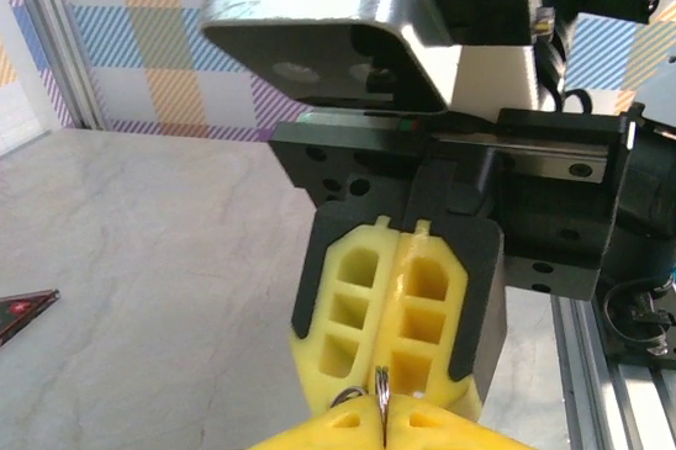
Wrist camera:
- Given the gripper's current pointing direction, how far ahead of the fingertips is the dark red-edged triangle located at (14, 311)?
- 26.5 centimetres.
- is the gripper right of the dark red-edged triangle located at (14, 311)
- Yes.
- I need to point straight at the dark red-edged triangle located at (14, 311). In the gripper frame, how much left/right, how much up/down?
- Left 30.5 centimetres; down 15.4 centimetres.
